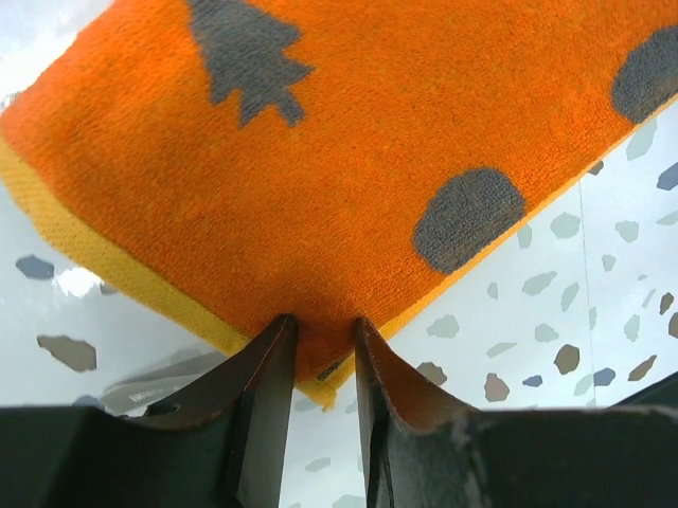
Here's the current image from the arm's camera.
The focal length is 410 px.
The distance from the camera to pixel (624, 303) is 201 mm.
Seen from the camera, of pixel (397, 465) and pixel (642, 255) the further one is pixel (642, 255).
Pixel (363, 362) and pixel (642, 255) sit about 162 mm from each other.
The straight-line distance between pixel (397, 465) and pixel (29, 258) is 128 mm.
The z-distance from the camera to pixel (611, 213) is 178 mm.
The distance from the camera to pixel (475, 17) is 122 mm.
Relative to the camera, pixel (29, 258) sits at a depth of 123 mm.
